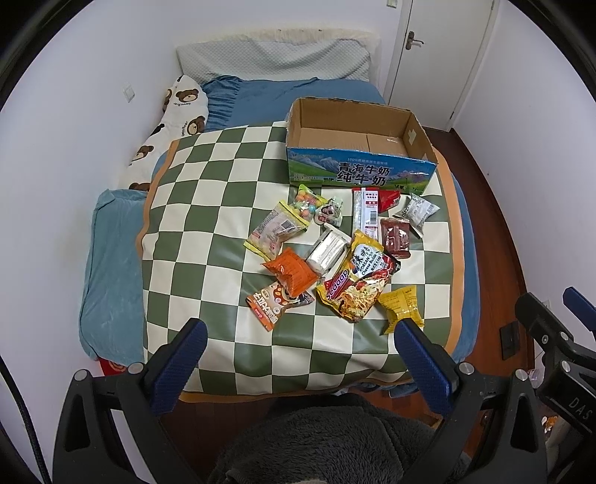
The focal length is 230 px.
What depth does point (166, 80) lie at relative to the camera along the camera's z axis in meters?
1.048

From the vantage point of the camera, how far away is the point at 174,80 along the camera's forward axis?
1151mm

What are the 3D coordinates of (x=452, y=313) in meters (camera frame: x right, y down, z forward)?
(0.353, 0.141, 0.421)

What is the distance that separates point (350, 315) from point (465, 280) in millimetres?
317

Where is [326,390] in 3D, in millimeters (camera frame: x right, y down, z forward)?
(70, 336, 479)

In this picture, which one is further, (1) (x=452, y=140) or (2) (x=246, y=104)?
(1) (x=452, y=140)

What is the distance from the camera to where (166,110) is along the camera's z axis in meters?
1.060

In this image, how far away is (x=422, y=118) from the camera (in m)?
1.779

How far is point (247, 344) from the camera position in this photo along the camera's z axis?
1.371ft

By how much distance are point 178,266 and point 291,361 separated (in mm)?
319

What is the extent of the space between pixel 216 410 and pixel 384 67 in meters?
2.631

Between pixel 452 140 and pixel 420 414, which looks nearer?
pixel 420 414

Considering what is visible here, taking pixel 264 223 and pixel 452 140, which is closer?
pixel 264 223

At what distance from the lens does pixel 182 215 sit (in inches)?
19.31

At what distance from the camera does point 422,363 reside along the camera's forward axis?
8.1cm

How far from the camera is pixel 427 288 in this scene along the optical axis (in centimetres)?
43.3

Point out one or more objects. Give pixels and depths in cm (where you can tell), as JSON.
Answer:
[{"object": "grey fleece sleeve", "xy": [317, 443]}, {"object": "yellow noodle pack", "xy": [356, 279], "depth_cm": 43.3}, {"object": "green-and-white checked mat", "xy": [194, 209], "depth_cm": 49.2}, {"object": "bear-print cushion", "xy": [175, 119], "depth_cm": 106.0}, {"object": "small yellow packet", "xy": [402, 307], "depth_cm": 39.5}, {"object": "dark red pack", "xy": [395, 238], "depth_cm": 44.8}]

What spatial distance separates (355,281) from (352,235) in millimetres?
96
